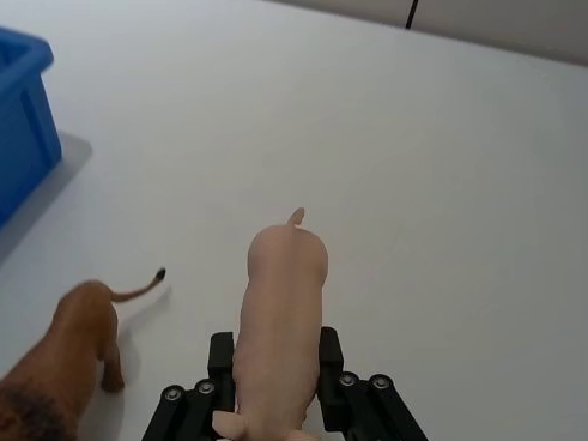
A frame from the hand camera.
How far apart are the surface at x=563, y=340 and the surface at x=552, y=130 in real space, point to point? Use meters.

0.177 meters

How far is it from the surface at x=5, y=153 over to the surface at x=12, y=139? Use meters.

0.009 meters

Need the closer of the surface at x=396, y=40 and the surface at x=563, y=340 to the camera.

the surface at x=563, y=340

Which is farther from the spot the photo was taken from, the surface at x=552, y=130 or the surface at x=0, y=245?

the surface at x=552, y=130

What's the distance to the surface at x=12, y=139 from the camera position? Use meters.

0.232 meters

I'm wondering how far the surface at x=0, y=245 is from the surface at x=396, y=40. Use meters.

0.353 meters

